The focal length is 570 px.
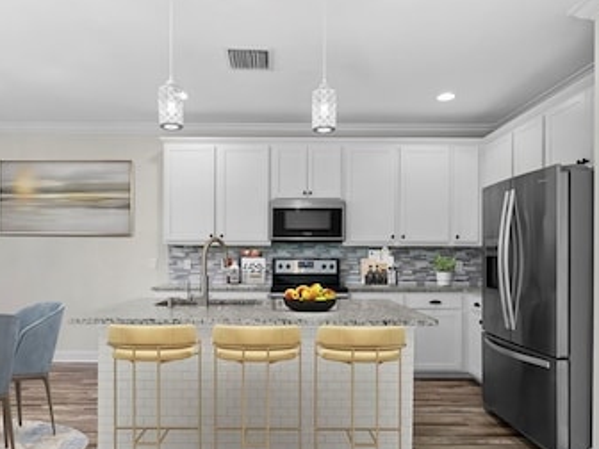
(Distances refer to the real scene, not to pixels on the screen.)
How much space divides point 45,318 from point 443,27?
3150 mm

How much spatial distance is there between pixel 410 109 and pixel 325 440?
3.37m

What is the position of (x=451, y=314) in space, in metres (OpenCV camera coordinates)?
(1.48, 0.88, 5.51)

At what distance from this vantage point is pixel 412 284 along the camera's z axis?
5.99 meters

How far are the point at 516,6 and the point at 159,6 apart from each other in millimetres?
1997

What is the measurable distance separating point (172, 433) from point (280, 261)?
305 cm

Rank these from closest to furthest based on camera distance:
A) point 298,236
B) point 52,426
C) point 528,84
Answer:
point 52,426 < point 528,84 < point 298,236

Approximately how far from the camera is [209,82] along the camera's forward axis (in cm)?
463

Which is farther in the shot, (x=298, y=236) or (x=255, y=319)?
(x=298, y=236)

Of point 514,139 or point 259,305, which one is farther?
point 514,139

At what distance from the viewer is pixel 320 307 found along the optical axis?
3.23 metres

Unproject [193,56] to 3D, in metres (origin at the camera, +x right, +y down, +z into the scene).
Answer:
(-0.74, -1.17, 4.04)

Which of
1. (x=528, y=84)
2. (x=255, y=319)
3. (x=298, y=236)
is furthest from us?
(x=298, y=236)

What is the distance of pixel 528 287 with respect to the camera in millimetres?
3546

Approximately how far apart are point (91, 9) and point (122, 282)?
11.2 ft

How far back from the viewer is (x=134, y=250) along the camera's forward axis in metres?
6.10

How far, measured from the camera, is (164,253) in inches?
239

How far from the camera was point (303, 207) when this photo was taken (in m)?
5.69

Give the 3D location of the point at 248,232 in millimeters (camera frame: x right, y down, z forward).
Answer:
(-516, 88, 5747)

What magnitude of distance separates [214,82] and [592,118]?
2751 millimetres

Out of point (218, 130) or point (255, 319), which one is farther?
point (218, 130)

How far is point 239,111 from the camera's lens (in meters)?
5.50

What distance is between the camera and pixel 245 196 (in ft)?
18.9
